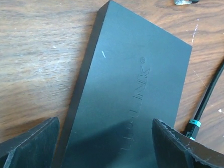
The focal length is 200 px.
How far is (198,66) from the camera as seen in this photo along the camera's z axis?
0.241 m

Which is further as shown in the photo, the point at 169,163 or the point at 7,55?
the point at 7,55

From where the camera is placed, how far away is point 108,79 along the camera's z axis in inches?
6.25

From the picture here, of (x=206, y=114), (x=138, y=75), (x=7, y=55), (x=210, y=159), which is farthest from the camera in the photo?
(x=206, y=114)

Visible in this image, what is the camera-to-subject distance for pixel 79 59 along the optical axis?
0.174m

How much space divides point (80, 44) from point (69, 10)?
0.030 metres

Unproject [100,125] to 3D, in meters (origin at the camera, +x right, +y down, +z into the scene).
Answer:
(-0.009, 0.033, 0.155)

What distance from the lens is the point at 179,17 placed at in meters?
0.227

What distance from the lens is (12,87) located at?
151 millimetres

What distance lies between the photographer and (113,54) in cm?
16.1

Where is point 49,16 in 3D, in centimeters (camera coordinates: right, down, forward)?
(-5.2, -5.5, 16.3)

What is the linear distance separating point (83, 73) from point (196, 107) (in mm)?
154

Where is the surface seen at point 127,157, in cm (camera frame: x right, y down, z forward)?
(1.4, 6.2, 16.5)

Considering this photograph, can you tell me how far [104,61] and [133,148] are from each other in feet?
0.257

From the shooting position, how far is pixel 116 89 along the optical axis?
0.162m

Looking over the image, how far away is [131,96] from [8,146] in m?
0.103

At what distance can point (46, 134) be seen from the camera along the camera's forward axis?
121 millimetres

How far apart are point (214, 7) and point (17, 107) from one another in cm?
25.9

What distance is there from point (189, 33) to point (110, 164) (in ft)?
0.575

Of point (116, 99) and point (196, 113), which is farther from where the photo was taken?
point (196, 113)

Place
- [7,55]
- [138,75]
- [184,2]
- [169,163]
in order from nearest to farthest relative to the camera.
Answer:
[169,163], [7,55], [138,75], [184,2]

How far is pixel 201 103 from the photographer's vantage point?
23.6cm
